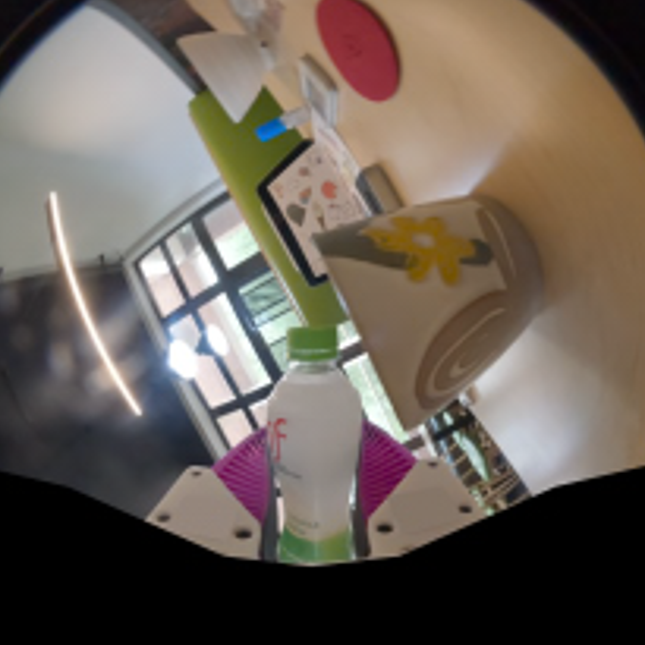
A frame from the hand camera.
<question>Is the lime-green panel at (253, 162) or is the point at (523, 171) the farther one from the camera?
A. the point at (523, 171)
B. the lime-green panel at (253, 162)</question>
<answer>B</answer>
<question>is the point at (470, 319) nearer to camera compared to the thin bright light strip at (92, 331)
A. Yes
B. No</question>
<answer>A</answer>
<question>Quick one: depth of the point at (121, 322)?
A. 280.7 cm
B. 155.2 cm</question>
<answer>A</answer>
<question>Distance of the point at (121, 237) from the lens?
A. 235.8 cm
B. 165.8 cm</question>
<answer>A</answer>
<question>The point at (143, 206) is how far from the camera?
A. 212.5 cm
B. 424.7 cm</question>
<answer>A</answer>
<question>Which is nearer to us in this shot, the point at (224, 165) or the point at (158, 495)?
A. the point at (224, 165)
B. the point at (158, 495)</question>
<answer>A</answer>
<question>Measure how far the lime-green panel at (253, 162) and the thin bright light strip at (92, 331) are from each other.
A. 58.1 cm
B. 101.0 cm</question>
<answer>B</answer>
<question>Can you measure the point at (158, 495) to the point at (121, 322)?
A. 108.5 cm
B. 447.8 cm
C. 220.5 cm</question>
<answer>C</answer>
